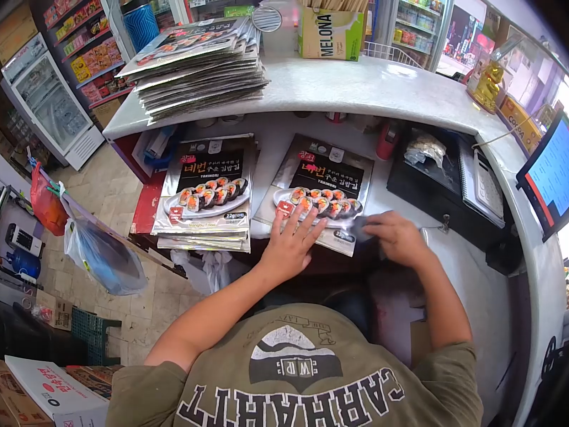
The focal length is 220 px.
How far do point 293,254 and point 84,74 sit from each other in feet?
8.47

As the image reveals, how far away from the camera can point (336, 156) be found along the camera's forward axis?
1.675 feet

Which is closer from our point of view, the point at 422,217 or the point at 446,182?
the point at 446,182

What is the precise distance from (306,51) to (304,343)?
57.6 cm

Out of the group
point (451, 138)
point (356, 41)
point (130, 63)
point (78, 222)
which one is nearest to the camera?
point (130, 63)

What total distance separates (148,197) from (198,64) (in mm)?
366

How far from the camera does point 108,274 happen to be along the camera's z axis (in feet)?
1.12

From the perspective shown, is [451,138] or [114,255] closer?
[114,255]

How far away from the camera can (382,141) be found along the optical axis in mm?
491

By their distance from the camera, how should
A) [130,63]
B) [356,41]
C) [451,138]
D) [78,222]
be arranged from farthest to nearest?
[451,138], [356,41], [78,222], [130,63]

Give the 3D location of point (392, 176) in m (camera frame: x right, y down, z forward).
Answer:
(0.257, -0.089, 0.473)

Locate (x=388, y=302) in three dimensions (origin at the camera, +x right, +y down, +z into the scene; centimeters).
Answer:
(40.9, 34.0, 73.2)

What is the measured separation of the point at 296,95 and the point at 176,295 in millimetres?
1343

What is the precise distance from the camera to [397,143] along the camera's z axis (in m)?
0.48

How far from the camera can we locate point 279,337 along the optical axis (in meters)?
0.30

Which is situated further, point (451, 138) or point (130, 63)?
point (451, 138)

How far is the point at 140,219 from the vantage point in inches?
17.99

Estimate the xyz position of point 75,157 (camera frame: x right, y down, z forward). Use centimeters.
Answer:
(-246.8, -70.2, 163.3)

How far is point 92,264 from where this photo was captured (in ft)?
1.02

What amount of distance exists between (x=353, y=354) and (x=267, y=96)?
421mm

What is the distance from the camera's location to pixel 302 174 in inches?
19.25

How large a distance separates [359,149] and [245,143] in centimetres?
29.0

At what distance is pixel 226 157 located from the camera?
0.49m
